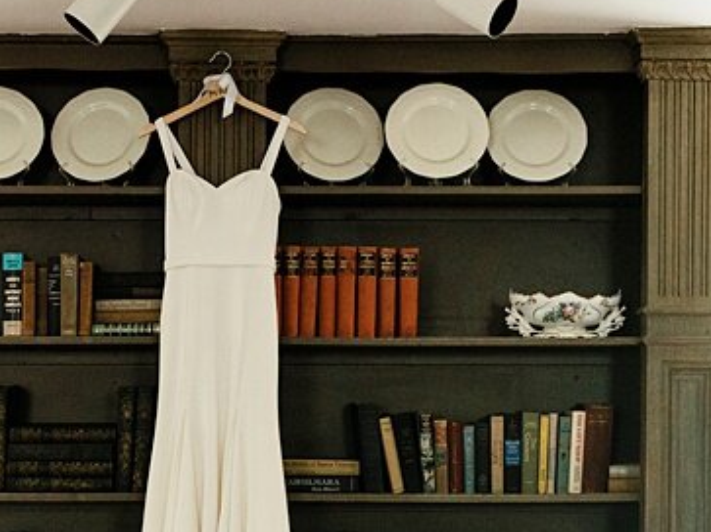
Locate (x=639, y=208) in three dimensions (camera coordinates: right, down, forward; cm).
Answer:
(78, -16, 512)

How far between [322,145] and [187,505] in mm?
1058

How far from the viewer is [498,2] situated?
3.73 meters

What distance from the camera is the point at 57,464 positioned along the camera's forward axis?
4.82 metres

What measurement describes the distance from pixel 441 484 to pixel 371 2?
4.23ft

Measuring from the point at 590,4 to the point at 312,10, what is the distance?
27.2 inches

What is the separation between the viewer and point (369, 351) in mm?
5078

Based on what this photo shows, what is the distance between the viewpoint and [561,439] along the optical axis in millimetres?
4948

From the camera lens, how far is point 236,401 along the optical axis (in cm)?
459

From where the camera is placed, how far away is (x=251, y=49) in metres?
4.88

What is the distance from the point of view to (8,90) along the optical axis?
4921 millimetres

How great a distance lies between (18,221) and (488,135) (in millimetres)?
1325

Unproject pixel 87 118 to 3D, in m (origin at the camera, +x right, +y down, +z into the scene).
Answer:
(-0.72, -0.40, 4.92)

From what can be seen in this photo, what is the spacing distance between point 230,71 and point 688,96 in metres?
1.21

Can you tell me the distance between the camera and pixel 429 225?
521 centimetres

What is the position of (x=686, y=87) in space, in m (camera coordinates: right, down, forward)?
(0.87, -0.47, 4.95)

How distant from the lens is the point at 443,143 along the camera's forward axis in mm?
4960

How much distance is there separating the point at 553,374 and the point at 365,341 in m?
0.64
